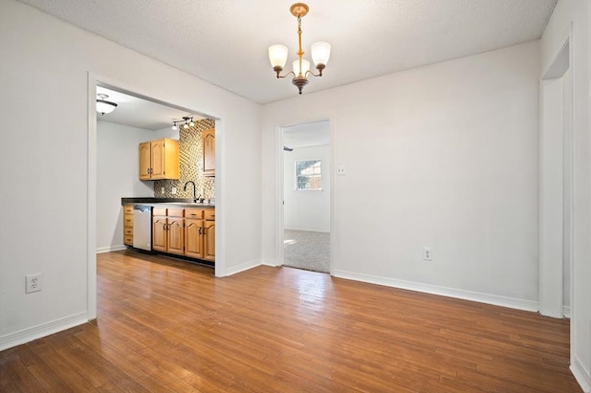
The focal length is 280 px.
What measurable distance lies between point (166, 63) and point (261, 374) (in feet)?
10.1

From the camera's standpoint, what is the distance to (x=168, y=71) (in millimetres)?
3037

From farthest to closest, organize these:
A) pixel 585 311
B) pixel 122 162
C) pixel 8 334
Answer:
pixel 122 162 > pixel 8 334 > pixel 585 311

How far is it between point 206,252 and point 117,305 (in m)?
1.53

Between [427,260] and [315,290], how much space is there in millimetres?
1298

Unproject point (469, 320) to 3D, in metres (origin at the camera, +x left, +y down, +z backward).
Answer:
(-1.48, 1.06, -2.39)

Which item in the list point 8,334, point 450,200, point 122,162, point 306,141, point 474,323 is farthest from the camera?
point 306,141

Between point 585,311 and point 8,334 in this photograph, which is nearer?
point 585,311

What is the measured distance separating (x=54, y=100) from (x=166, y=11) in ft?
3.70

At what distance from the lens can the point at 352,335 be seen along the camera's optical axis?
2.12m

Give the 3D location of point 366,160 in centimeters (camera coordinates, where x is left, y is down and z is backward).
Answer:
(-89, -45, -349)

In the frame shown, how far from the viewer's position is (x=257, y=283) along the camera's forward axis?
11.1ft

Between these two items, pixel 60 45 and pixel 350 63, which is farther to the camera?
pixel 350 63

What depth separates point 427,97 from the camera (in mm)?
3118

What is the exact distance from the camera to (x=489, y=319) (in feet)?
7.89

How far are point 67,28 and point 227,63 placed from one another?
136 centimetres

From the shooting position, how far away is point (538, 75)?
2.59 m

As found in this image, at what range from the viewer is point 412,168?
126 inches

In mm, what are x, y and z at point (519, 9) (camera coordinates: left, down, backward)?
(-1717, -1437, -2170)

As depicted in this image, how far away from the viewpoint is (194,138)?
5469 millimetres

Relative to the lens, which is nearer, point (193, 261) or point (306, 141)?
point (193, 261)

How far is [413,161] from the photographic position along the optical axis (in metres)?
3.20

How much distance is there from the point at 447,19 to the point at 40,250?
3.68 metres
